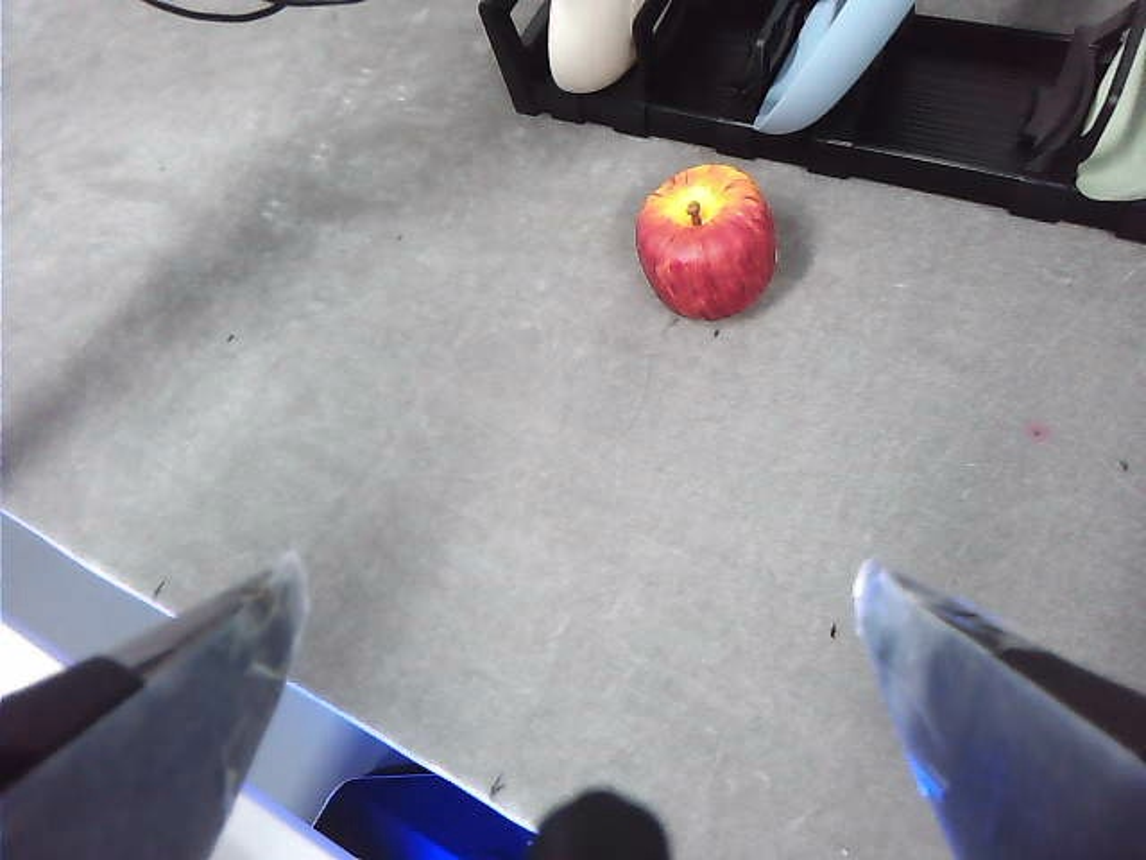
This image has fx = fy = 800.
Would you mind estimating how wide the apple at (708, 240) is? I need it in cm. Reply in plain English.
Maybe 6.7 centimeters.
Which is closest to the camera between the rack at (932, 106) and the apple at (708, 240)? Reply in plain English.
The apple is closer.
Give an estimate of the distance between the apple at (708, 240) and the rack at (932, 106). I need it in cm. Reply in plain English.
That's roughly 18.3 centimeters.
